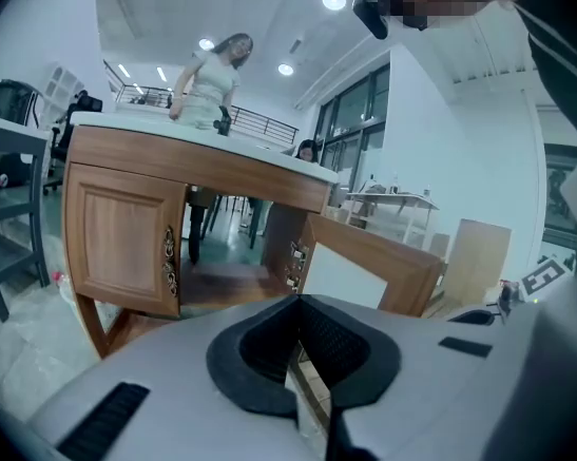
How much extra depth does the spot at (243, 110) have over the spot at (255, 270)? -> 4.25 m farther.
is the spot at (399, 95) further away than 0.9 m from cam
Write 1 for yes and 0 for no. -> 1
Which is closer to the camera if you compare the spot at (387, 194) and the spot at (322, 211)? -> Pretty sure it's the spot at (322, 211).
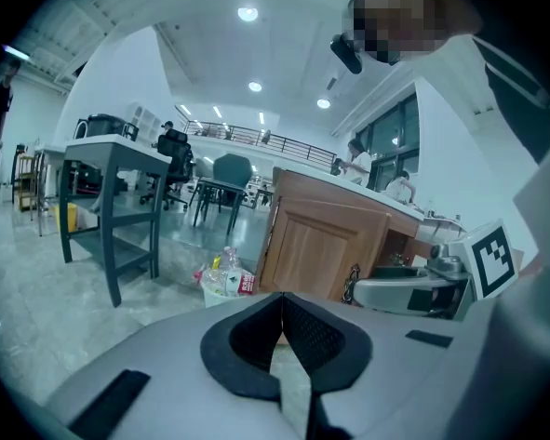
How much extra depth does the spot at (354, 103) have over the spot at (382, 163)? -> 0.52 m farther.
is the spot at (357, 193) further away than 0.9 m from cam
Write 1 for yes and 0 for no. -> 0
Which is closer to the camera if you compare the spot at (382, 144) and the spot at (203, 142)? -> Pretty sure it's the spot at (382, 144).
